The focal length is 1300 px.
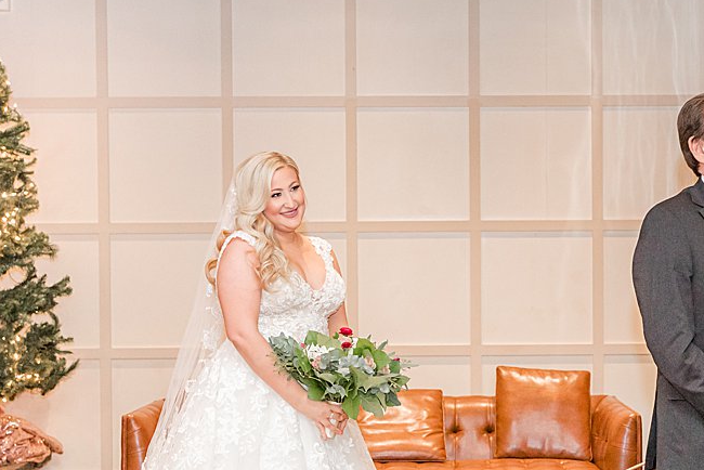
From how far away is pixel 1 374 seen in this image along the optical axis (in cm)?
718

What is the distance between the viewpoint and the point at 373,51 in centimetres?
786

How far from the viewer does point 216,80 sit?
26.0ft

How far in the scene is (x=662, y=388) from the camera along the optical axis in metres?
3.89

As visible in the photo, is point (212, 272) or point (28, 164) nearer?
point (212, 272)

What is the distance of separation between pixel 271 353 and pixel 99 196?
3.61 meters

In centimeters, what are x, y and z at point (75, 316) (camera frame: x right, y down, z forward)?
(-164, 49, 794)

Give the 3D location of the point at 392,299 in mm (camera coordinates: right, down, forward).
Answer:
(247, 389, 7841)

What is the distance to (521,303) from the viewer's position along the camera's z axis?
7.77m

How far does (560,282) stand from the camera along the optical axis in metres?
7.75

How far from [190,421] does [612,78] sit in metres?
4.06

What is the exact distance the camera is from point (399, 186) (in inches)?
309

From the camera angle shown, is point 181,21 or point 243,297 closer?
point 243,297

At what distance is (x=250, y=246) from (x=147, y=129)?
3445 millimetres

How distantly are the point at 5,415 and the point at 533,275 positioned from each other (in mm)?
3139

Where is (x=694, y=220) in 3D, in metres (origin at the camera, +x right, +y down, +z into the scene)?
(1.02, -0.04, 3.81)

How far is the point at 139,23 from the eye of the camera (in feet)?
26.1

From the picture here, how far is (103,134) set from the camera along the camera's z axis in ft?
26.0

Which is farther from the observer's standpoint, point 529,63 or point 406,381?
point 529,63

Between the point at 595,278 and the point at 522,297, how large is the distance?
449mm

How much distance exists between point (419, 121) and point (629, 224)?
1.40 metres
